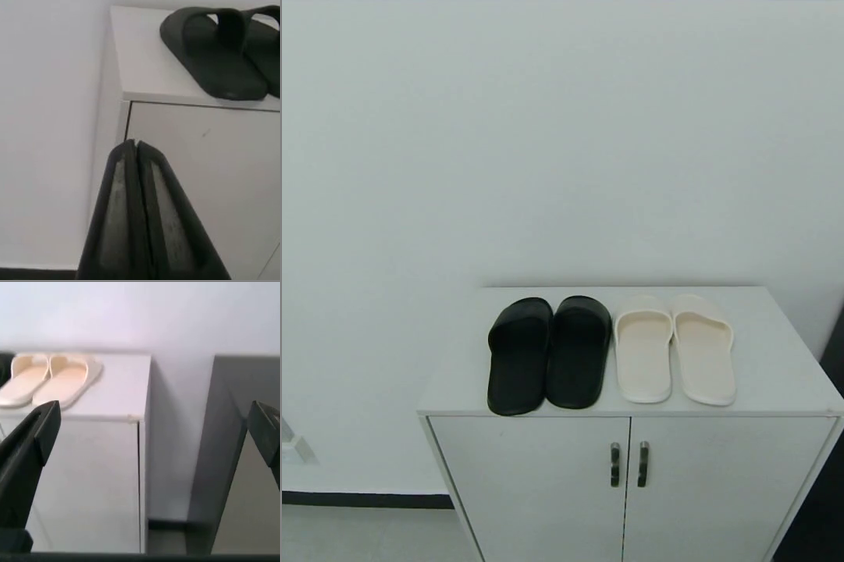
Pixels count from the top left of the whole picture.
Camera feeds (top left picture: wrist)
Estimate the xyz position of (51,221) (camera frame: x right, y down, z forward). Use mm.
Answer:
(-136, 124, 554)

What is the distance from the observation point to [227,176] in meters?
0.292

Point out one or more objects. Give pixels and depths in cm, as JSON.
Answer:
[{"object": "black slippers", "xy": [241, 36], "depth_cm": 29.7}]

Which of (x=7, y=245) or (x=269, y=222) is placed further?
(x=7, y=245)

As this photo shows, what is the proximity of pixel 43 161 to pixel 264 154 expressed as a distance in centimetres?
29.9

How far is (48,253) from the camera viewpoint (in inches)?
23.61

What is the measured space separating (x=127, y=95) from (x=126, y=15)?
0.157m

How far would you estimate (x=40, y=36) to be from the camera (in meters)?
0.401

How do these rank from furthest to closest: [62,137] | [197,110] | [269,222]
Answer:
1. [62,137]
2. [269,222]
3. [197,110]

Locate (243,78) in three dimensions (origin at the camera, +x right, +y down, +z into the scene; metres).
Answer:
(0.067, -0.040, 0.259)

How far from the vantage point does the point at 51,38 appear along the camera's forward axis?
404 mm

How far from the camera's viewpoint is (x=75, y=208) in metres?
0.546

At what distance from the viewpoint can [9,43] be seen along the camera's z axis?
400 mm

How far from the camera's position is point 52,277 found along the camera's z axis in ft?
2.057

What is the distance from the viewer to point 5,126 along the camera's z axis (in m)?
0.453

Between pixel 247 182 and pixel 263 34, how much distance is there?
131 millimetres

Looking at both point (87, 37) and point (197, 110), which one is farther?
point (87, 37)

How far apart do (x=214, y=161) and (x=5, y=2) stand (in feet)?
0.864
